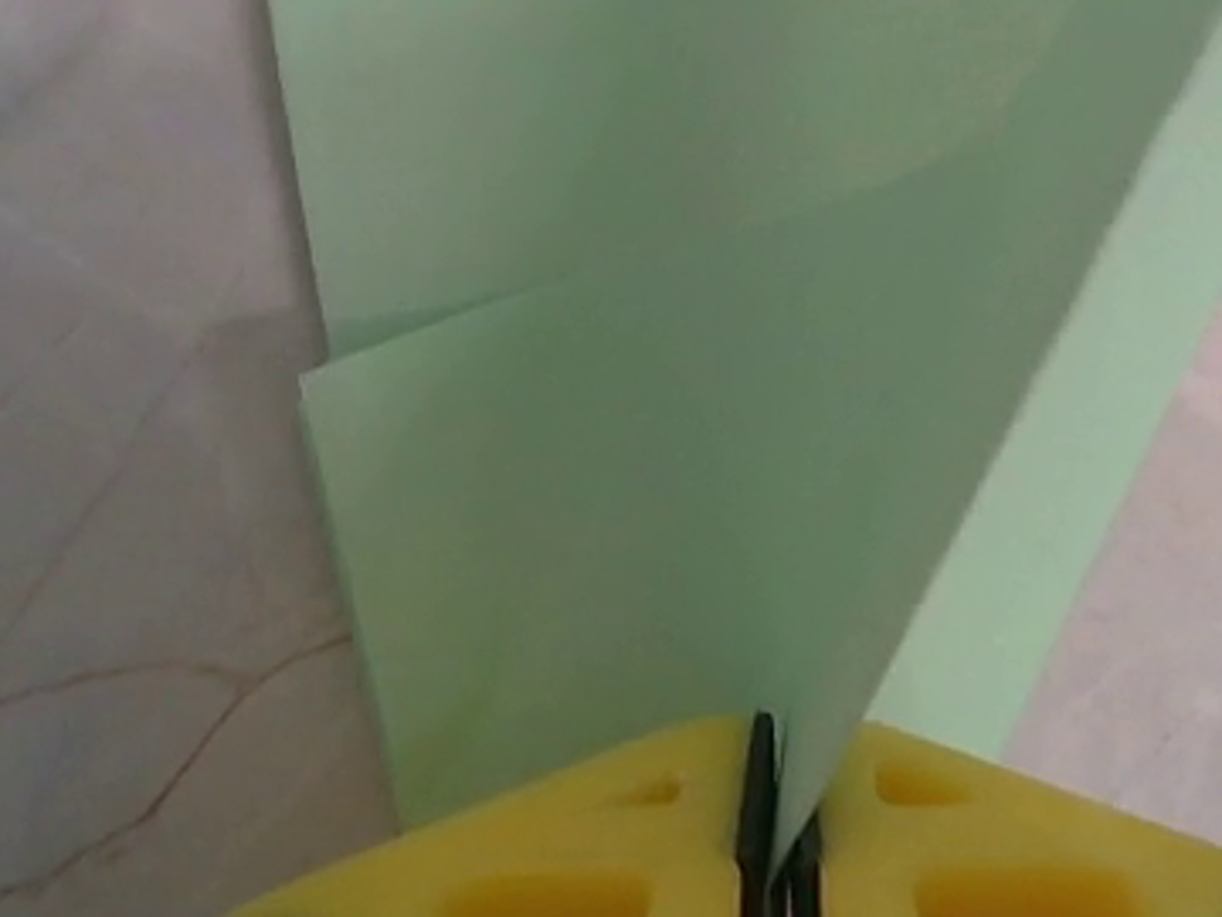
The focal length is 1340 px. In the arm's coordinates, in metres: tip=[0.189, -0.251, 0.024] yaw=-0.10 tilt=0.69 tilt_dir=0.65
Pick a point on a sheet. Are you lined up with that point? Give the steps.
Sheet: at (789, 42)
Going straight down, the gripper lands at: (712, 746)
Gap right in the image ≈ 0.007 m
Gap up in the image ≈ 0.053 m
Image right, in the arm's axes = (cos(yaw), sin(yaw)) = (cos(-0.10), sin(-0.10)) = (0.995, -0.100)
Image up, in the arm's axes = (-sin(yaw), cos(yaw)) = (0.100, 0.995)
Move = gap right · image right + gap up · image up = 0.007 · (0.995, -0.100) + 0.053 · (0.100, 0.995) = (0.012, 0.052) m
Goal = tip + move = (0.189, -0.251) + (0.012, 0.052) = (0.201, -0.199) m
Length of the move = √(0.012² + 0.052²) = 0.053 m
Lined up (within 0.02 m)? 0.053 ≥ 0.02, so no
